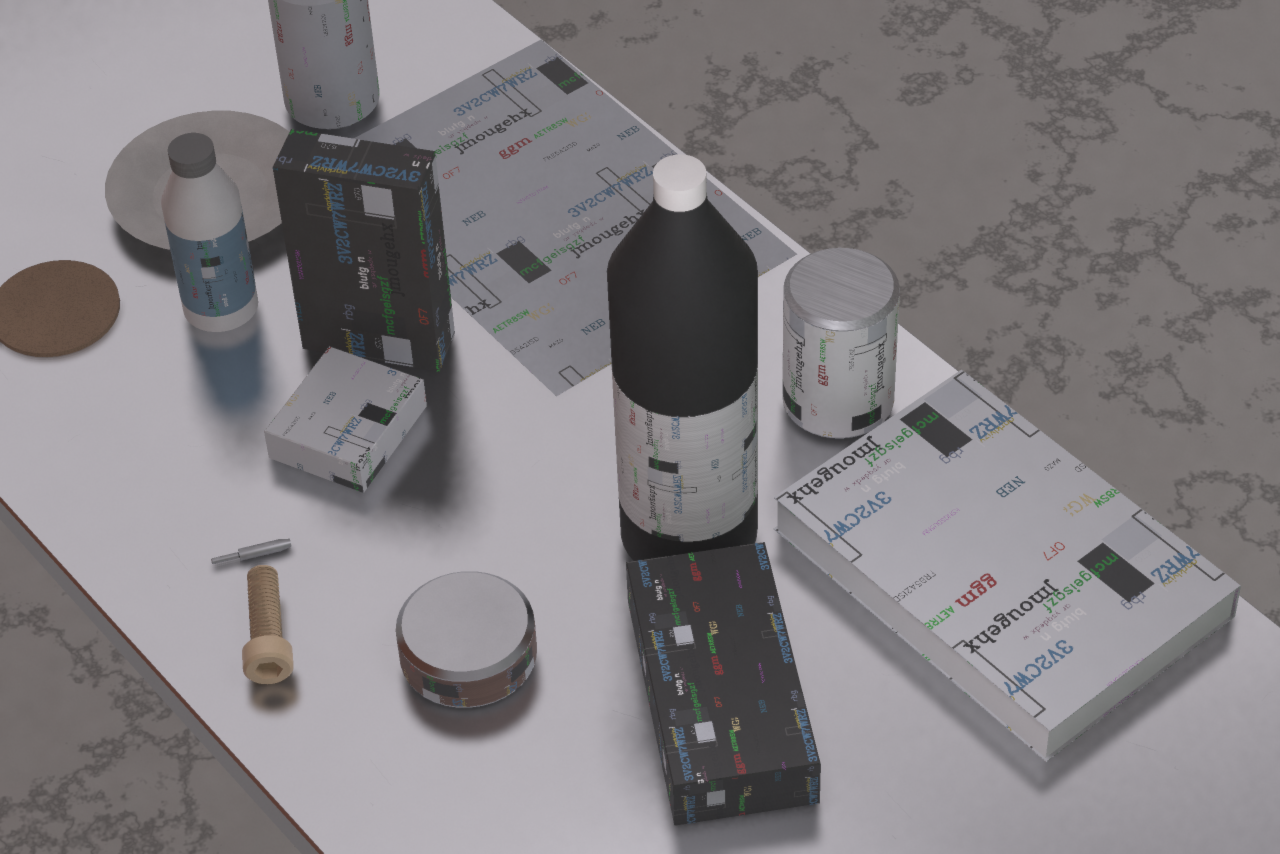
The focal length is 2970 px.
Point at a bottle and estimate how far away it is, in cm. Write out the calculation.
Location: (207, 238)
Edges: (168, 239), (244, 224)
Size in the image = √((244 - 168)² + (239 - 224)²) = 77 px
True size ≈ 5.1 cm
Distance from the camera = focal length × true size / size in the image = 2970 × 5.1 / 77 = 196.7 cm
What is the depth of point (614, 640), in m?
1.839
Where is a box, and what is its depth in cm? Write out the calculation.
Location: (366, 248)
Edges: (288, 258), (444, 241)
Size in the image = √((444 - 288)² + (258 - 241)²) = 157 px
True size ≈ 10.4 cm
Distance from the camera = focal length × true size / size in the image = 2970 × 10.4 / 157 = 196.7 cm
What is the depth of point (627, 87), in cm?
358.5
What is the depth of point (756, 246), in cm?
206.7
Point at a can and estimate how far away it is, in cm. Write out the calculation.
Location: (840, 342)
Edges: (839, 437), (842, 248)
Size in the image = √((842 - 839)² + (437 - 248)²) = 189 px
True size ≈ 12.5 cm
Distance from the camera = focal length × true size / size in the image = 2970 × 12.5 / 189 = 196.4 cm
